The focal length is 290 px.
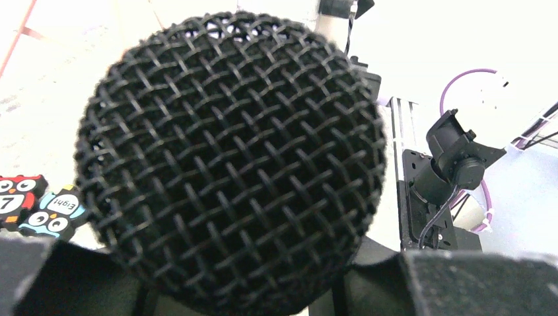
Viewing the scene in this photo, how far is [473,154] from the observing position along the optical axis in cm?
36.6

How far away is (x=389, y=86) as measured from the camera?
2.217ft

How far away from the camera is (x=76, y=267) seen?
0.106ft

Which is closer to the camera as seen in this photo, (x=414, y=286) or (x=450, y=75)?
(x=414, y=286)

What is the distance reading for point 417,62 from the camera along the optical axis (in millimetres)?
617

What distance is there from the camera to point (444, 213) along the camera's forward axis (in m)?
0.450

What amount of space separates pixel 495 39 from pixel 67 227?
2.483ft

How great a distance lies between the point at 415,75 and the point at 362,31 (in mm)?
164

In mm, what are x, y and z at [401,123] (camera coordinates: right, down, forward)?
(265, -74, 619)

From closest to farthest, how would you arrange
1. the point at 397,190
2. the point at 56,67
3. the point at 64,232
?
the point at 64,232, the point at 397,190, the point at 56,67

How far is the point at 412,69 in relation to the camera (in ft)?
2.066

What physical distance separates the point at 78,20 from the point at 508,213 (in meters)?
0.927

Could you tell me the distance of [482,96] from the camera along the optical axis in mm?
356

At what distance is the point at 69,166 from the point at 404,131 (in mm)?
599

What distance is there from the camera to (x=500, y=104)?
0.332 meters

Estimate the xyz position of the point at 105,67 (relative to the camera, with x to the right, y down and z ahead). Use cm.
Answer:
(-34.1, -17.7, 55.3)

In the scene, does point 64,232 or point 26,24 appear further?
point 26,24

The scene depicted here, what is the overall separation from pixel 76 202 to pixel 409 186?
19.10 inches

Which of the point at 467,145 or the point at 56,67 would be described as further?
the point at 56,67

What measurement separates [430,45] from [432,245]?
40.7 cm

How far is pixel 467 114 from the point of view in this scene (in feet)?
1.211

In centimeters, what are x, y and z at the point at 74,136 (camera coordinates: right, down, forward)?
(-31.0, -3.2, 42.6)

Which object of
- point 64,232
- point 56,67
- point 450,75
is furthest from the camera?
point 450,75
